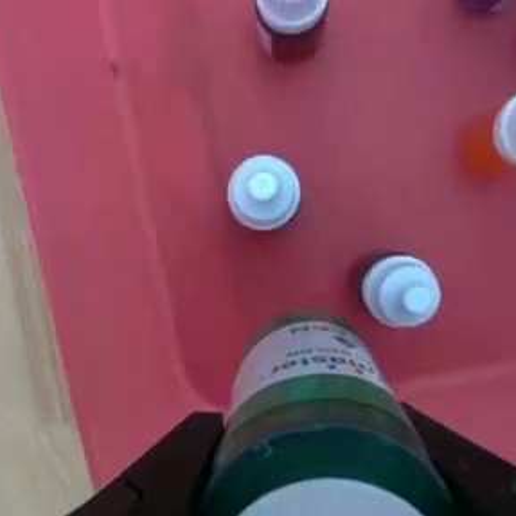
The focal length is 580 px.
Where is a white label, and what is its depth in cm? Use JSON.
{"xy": [311, 347], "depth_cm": 10.1}
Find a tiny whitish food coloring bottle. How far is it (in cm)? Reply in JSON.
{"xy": [301, 35], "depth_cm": 15.4}
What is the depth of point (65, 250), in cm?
18.4
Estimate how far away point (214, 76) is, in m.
0.17
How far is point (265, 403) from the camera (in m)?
0.08
